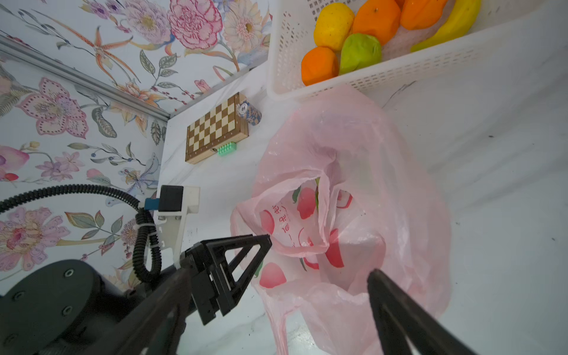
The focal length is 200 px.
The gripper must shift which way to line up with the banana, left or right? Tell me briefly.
Should be right.
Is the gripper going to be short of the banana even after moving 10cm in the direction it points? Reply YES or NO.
YES
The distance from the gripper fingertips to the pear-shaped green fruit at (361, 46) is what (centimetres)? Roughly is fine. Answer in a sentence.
Distance is 35cm.
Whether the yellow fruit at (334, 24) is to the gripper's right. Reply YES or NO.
YES
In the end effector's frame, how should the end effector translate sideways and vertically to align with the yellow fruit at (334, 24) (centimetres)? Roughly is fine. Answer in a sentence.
Shift 10cm right and 15cm up.
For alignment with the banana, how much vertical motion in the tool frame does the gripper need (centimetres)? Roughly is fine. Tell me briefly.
Roughly 14cm up.
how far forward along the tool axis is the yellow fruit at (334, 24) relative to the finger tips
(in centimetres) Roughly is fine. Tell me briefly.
36cm or so.
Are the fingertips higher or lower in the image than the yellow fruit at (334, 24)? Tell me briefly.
The fingertips are lower in the image.
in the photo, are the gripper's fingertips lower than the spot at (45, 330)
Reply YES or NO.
NO.
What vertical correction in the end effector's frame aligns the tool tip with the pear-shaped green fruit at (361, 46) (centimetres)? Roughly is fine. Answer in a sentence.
Go 11cm up.
